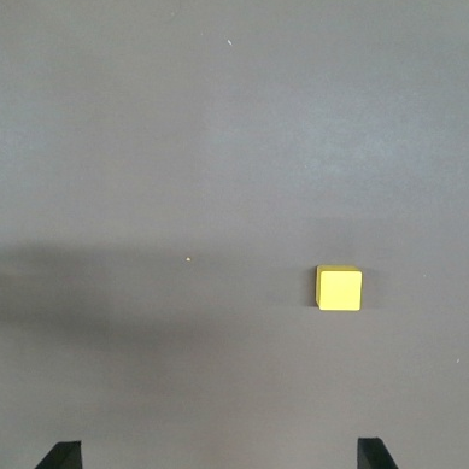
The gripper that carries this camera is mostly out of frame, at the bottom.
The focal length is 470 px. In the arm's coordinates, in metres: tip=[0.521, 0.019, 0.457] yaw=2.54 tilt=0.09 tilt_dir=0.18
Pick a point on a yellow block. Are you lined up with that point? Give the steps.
Yellow block: at (339, 289)
Going straight down, the gripper lands at: (260, 261)
Error right in the picture ≈ 0.097 m
Error up in the picture ≈ -0.029 m
Picture right, in the arm's axes = (cos(yaw), sin(yaw)) = (cos(2.54), sin(2.54)) = (-0.824, 0.566)
Picture up, in the arm's axes = (-sin(yaw), cos(yaw)) = (-0.566, -0.824)
Move = error right · picture right + error up · picture up = 0.097 · (-0.824, 0.566) + (-0.029) · (-0.566, -0.824) = (-0.064, 0.079) m
New position = tip + move = (0.521, 0.019) + (-0.064, 0.079) = (0.457, 0.098) m
Length of the move = √((-0.064)² + 0.079²) = 0.102 m
Lined up (within 0.02 m)? 0.102 ≥ 0.02, so no
